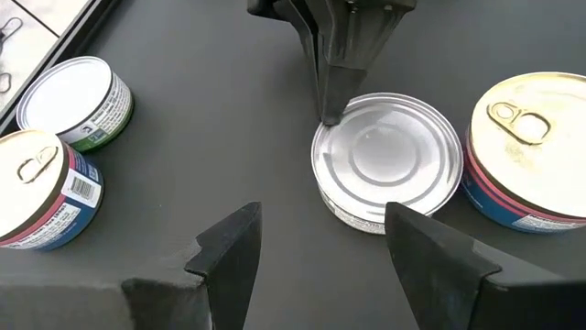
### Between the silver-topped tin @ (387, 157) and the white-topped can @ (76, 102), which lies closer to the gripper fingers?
closer: the silver-topped tin

